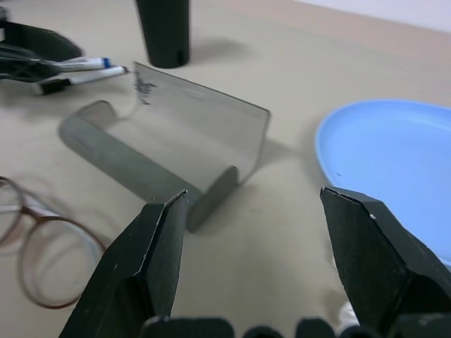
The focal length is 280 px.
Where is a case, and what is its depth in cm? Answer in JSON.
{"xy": [169, 133], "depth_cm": 25.1}
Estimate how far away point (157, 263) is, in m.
0.068
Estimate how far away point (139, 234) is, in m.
0.070
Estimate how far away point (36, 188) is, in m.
0.202
